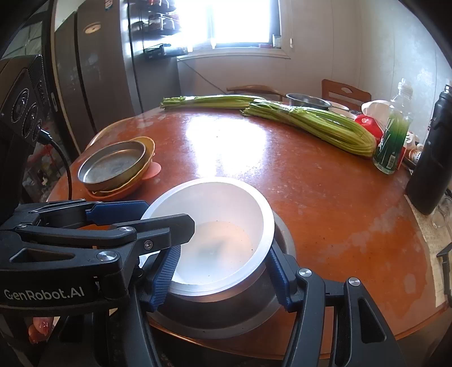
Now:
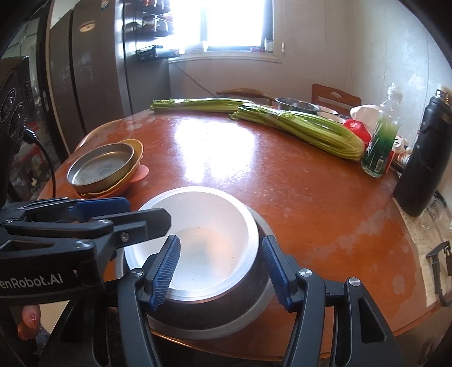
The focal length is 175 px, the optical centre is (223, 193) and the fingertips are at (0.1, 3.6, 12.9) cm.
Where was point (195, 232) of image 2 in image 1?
[212, 226]
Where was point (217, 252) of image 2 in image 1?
[234, 245]
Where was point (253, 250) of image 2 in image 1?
[266, 245]
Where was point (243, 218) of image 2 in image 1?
[260, 211]
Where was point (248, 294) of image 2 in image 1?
[262, 292]
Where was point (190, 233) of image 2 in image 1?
[206, 227]
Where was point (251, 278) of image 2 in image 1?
[266, 276]
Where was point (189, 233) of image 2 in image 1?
[205, 228]
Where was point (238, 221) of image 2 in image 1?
[256, 213]
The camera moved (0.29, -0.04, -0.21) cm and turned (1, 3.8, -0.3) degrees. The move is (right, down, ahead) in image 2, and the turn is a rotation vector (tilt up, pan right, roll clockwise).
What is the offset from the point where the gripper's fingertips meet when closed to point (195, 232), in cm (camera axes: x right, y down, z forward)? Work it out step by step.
Same point in image 1: (212, 226)
Lens distortion: small
With the camera's turn undone = (212, 226) rotated by (-1, -3.8, 0.3) degrees = (200, 229)
Parallax in x = 200 - 195 = 5 px, too small to triangulate
Depth by eye ≈ 17.8 cm
Right of the camera = (x - centre x) · depth / focal length = (195 - 223) · 17.8 / 175 = -2.8 cm
Down from the camera = (y - centre y) · depth / focal length = (232 - 193) · 17.8 / 175 = 4.0 cm
From the fingertips = (right, down, depth) - fingertips = (-2.8, 4.0, 17.8) - (0.1, 3.6, 12.9) = (-2.9, 0.4, 4.9) cm
Would closing now pinch that exact spot? no
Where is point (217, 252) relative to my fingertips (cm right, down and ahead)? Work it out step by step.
Same point in image 1: (234, 245)
Lens distortion: small
With the camera's turn undone = (234, 245) rotated by (-1, -3.8, 0.3) degrees = (222, 248)
Parallax in x = 222 - 217 = 5 px, too small to triangulate
Depth by eye ≈ 16.0 cm
Right of the camera ≈ -0.5 cm
Down from the camera ≈ 5.7 cm
From the fingertips = (right, down, depth) - fingertips = (-0.5, 5.7, 16.0) - (0.1, 3.6, 12.9) = (-0.6, 2.1, 3.1) cm
Would closing now pinch that exact spot? no
